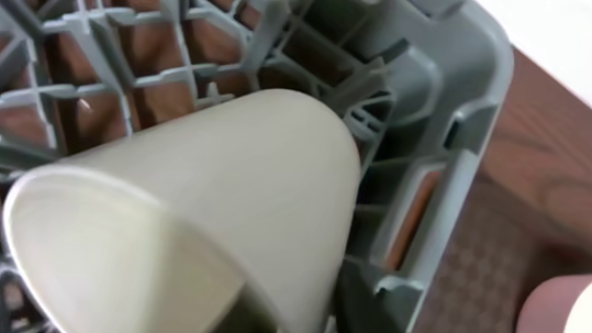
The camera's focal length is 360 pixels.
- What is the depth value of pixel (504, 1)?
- 0.282 meters.
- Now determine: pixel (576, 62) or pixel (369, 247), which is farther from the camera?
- Pixel (576, 62).
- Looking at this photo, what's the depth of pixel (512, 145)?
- 0.296 meters.
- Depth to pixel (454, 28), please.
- 0.181 meters.
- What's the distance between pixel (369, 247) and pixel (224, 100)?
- 0.120 meters.
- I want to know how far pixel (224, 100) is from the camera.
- 0.216 meters.
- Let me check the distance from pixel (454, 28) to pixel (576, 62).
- 0.200 meters.
